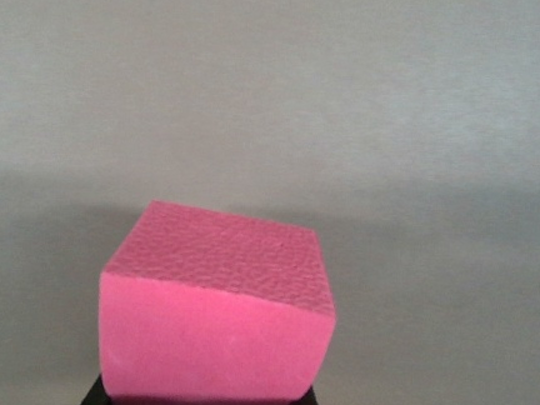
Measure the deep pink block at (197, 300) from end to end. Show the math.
Real size ≈ 6.0 cm
Endpoints: (100, 300), (331, 300)
Apparent size = 331 - 100 = 231 px
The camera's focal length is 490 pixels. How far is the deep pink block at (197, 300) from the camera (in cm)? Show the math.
Depth = focal length · real size / apparent size = 490 · 6.0 / 231 = 12.7 cm
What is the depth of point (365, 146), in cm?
24.2
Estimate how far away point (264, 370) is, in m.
0.13
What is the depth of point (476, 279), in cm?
25.5
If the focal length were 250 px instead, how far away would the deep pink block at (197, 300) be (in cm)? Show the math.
Depth = focal length · real size / apparent size = 250 · 6.0 / 231 = 6.5 cm
